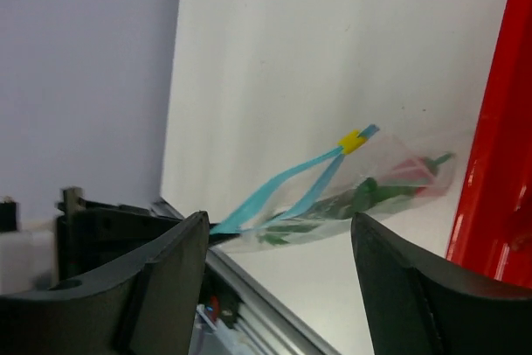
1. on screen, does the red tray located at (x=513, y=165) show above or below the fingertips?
Above.
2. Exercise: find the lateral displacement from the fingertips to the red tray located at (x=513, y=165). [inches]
7 inches right.
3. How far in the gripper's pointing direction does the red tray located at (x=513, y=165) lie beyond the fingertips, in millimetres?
86 millimetres.
